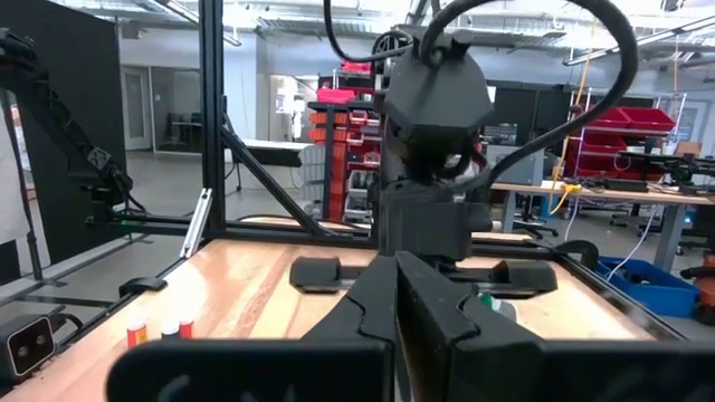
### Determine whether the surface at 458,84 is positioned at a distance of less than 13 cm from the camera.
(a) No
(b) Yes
a

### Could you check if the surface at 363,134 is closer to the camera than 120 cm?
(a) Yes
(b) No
b

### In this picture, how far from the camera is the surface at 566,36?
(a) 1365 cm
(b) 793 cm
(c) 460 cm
c

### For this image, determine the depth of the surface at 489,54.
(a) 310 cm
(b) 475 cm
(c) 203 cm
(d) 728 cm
b

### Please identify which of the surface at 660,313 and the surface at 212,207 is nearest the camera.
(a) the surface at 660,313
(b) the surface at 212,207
b

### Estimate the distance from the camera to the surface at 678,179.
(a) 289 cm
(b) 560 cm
a

